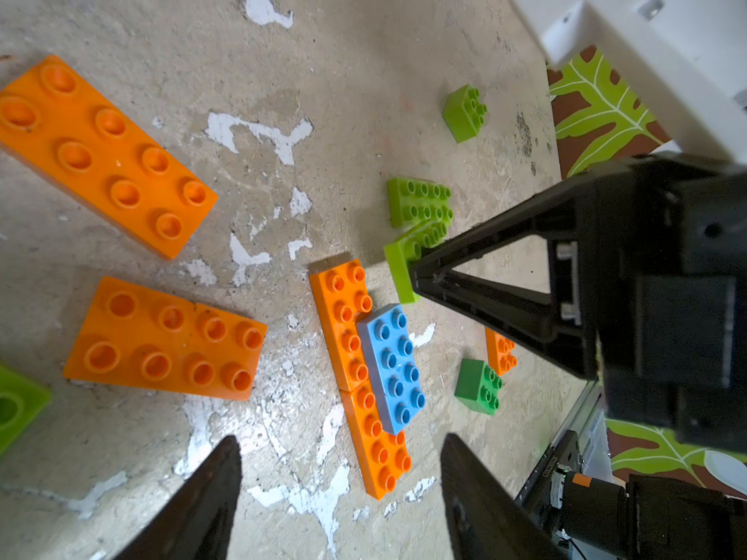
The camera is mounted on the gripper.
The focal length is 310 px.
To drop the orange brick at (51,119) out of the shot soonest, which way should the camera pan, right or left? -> right
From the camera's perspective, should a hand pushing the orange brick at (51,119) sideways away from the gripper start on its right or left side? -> right
